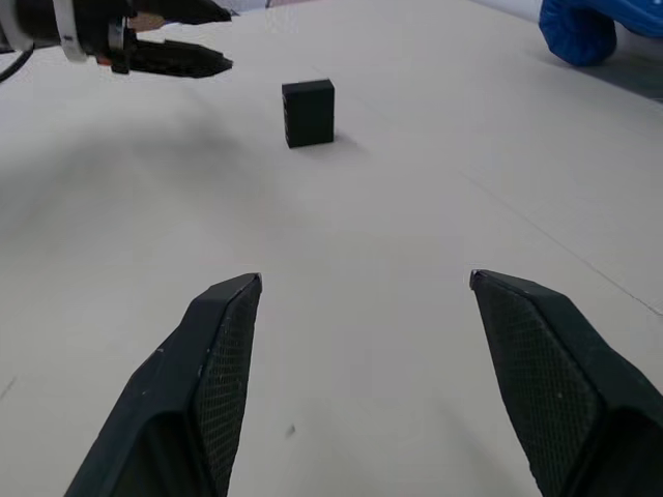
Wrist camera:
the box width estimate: 2 in
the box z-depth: 14 in
